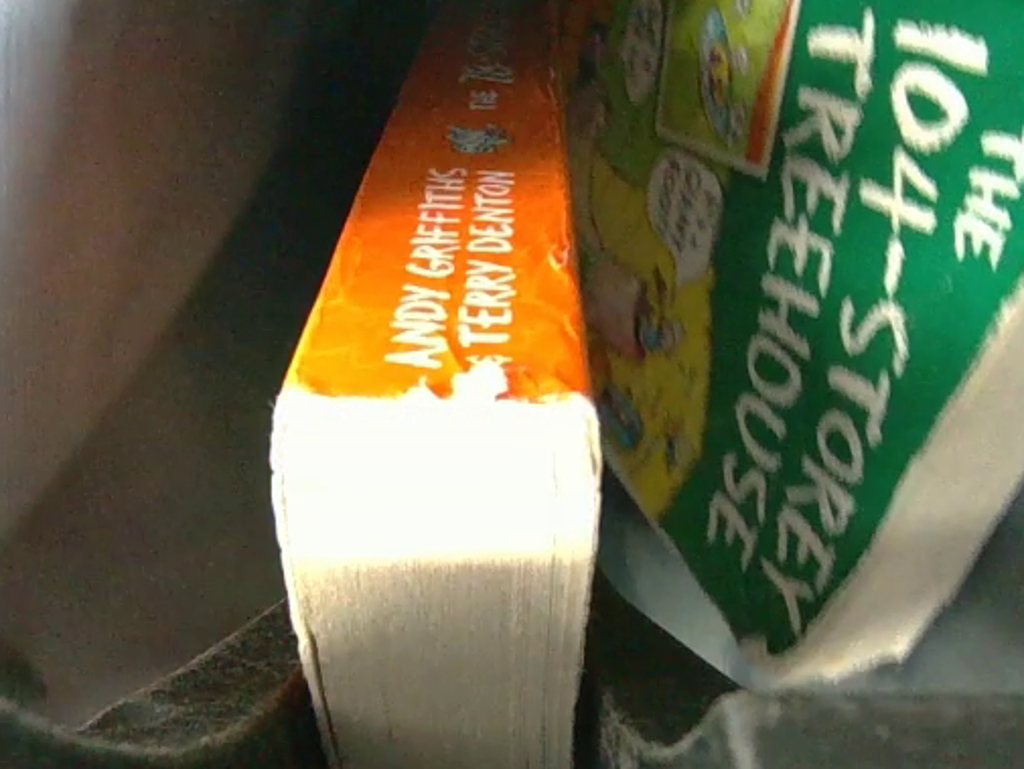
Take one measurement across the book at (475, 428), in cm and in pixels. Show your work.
True size ≈ 2.4 cm
Edge pixels: (274, 431), (596, 427)
Size in the image = √((596 - 274)² + (431 - 427)²) = 322 px
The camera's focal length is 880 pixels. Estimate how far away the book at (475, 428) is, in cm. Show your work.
Distance from the camera = focal length · true size / size in the image = 880 · 2.4 / 322 = 6.6 cm
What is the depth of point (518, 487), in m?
0.067
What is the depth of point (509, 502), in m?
0.068
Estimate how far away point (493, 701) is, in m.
0.079
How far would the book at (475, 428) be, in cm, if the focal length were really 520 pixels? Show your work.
Distance from the camera = focal length · true size / size in the image = 520 · 2.4 / 322 = 3.9 cm
